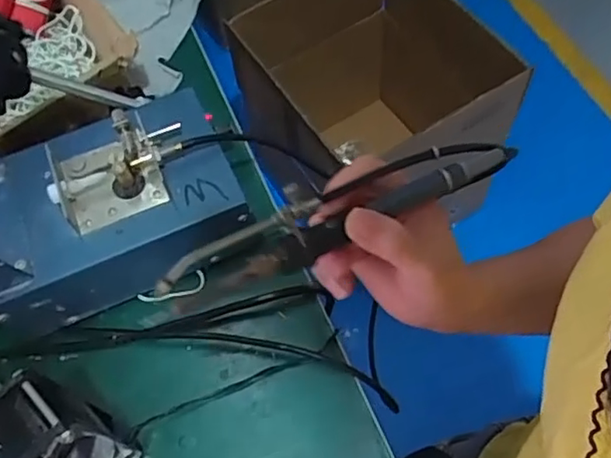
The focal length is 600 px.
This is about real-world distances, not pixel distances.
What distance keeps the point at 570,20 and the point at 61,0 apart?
3.966ft

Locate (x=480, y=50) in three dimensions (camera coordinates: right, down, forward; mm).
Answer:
(475, -484, 1621)

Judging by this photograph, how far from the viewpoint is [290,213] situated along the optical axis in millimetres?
295

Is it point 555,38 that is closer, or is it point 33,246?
point 33,246

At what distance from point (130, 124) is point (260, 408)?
0.686 ft

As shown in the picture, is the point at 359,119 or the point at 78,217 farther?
the point at 359,119

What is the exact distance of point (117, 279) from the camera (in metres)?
0.40

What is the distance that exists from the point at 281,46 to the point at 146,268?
84.9 cm

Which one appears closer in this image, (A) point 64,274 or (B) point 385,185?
(B) point 385,185

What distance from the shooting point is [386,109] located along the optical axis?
1.47 metres

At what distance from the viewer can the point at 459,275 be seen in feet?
1.11

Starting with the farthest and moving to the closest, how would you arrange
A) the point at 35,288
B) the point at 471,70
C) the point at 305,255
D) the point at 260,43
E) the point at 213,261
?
the point at 471,70
the point at 260,43
the point at 213,261
the point at 35,288
the point at 305,255

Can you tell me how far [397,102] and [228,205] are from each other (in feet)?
4.06

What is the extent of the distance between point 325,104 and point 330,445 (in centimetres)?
113.8

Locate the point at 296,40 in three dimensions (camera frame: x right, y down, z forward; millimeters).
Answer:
(-18, -371, 1178)

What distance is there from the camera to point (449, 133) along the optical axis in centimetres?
90.4

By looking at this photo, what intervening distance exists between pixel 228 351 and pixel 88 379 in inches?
3.84

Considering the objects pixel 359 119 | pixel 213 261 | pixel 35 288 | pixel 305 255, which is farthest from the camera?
pixel 359 119

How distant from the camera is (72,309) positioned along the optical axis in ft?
1.34

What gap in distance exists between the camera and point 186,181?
0.40 metres

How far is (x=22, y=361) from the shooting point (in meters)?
0.42

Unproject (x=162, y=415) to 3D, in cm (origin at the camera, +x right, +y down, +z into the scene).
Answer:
(-9.5, 12.4, 39.6)

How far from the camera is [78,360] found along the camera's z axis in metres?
0.42
